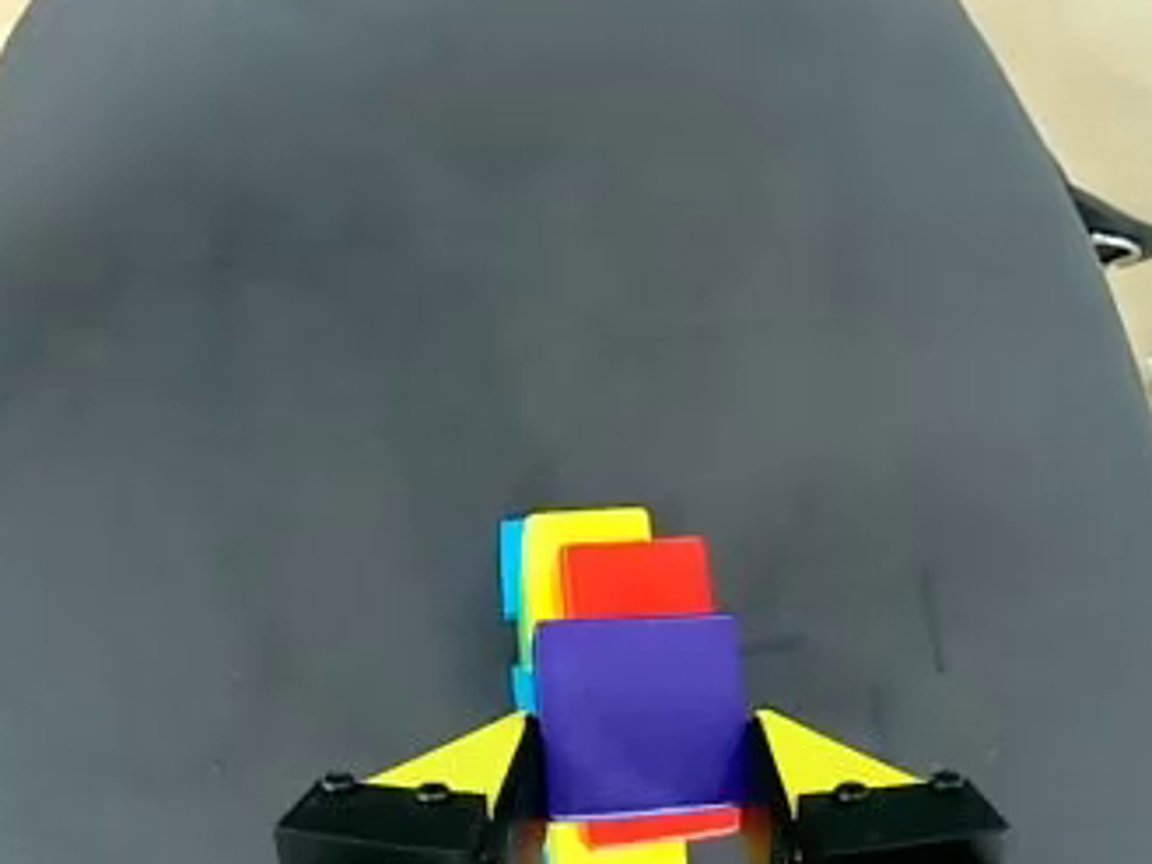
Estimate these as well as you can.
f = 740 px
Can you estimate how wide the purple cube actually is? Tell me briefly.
The span of the purple cube from edge to edge is 3.3 cm.

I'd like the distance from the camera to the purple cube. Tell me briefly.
The camera sees the purple cube at a depth of 11.5 cm.

